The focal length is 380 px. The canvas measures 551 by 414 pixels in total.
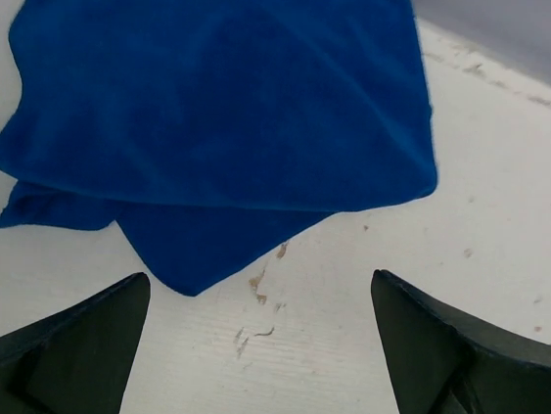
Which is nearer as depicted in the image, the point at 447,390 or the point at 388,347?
the point at 447,390

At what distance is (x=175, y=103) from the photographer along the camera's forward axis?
23.8 cm

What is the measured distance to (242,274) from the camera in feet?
0.943

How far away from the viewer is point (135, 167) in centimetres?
23.6

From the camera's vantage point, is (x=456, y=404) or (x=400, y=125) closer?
(x=456, y=404)

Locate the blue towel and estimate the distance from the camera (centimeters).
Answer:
(217, 102), 24.3 centimeters

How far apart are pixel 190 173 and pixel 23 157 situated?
97 millimetres

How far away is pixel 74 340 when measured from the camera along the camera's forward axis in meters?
0.092

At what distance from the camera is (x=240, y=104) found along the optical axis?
0.247 meters

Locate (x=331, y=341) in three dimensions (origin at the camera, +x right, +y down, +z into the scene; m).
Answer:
(0.045, 0.109, 0.306)

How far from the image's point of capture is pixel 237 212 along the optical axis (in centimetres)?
27.9

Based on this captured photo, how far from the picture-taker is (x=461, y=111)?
0.311 meters

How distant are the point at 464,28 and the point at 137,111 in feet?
0.853

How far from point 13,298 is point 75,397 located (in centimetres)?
21.1

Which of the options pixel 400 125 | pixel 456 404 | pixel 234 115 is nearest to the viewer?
pixel 456 404

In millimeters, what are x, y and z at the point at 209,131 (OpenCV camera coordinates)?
(-42, -48, 244)

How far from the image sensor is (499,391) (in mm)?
64

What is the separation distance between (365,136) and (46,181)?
20.7 cm
